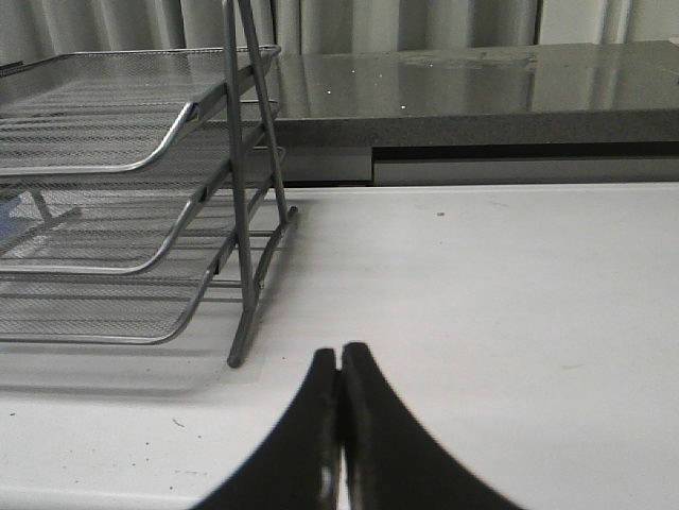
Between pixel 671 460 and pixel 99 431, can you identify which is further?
pixel 99 431

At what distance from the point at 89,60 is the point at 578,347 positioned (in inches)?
23.31

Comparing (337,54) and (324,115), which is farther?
(337,54)

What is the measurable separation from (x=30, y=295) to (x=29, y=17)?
114.5cm

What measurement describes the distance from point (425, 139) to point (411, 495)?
2.064 feet

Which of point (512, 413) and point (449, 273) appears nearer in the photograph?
point (512, 413)

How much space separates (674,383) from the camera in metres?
0.359

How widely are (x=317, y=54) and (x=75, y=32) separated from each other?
2.016ft

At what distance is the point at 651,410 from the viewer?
0.338m

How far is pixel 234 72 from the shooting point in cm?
39.1

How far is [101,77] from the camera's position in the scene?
612mm

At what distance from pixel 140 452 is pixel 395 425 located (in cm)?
30.0

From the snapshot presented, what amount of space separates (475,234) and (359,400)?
0.500 metres

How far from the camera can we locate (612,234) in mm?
550

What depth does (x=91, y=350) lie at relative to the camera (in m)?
0.420

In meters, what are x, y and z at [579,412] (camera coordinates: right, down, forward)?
(0.157, 0.109, 0.340)

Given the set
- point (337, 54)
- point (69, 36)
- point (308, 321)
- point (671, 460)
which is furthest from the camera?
point (69, 36)

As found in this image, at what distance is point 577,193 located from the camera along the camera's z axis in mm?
644

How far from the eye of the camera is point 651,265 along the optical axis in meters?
0.494

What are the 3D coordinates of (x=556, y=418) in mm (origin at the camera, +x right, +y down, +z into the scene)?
(141, 112, 336)

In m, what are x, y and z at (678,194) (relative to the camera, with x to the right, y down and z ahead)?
(0.410, -0.057, 0.632)

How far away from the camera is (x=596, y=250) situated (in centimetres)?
52.3

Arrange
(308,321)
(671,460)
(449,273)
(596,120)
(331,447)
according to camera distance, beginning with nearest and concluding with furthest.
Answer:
(331,447), (671,460), (308,321), (449,273), (596,120)
